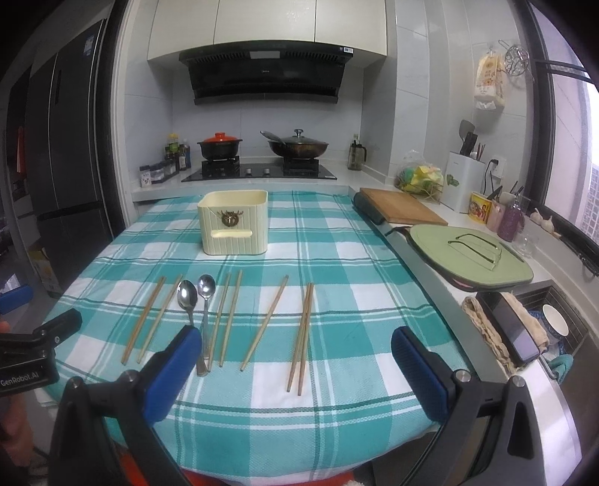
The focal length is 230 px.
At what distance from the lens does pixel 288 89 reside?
3.595 ft

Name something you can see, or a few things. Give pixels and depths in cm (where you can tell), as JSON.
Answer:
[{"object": "green lidded pan", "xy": [472, 254], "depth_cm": 43.6}, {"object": "wooden cutting board", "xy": [403, 205], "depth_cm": 69.7}, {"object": "cup", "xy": [554, 322]}, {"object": "cream utensil holder", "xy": [234, 221], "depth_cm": 49.5}, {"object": "teal checked cloth", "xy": [348, 262], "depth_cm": 53.4}]

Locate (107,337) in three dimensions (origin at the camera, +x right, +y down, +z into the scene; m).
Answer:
(-0.333, 0.140, 0.287)

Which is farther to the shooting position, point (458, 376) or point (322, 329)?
point (322, 329)

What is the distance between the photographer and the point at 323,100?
1.166m

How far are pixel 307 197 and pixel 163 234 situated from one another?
0.580 m

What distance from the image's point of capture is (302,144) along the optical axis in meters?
1.011

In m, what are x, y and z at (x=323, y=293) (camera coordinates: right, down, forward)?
(0.053, 0.067, 0.435)

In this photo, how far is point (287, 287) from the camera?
17.67 inches

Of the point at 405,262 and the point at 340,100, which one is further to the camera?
the point at 340,100

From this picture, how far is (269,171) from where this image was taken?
3.659 ft

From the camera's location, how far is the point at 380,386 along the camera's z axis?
0.263 meters

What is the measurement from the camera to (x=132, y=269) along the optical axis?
0.465 meters

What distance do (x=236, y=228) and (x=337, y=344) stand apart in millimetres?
331

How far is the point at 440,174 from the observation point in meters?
0.788

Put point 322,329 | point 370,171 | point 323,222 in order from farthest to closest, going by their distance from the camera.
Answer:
point 370,171
point 323,222
point 322,329

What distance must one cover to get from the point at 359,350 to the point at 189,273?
38.1 cm

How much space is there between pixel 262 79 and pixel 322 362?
137.8 centimetres
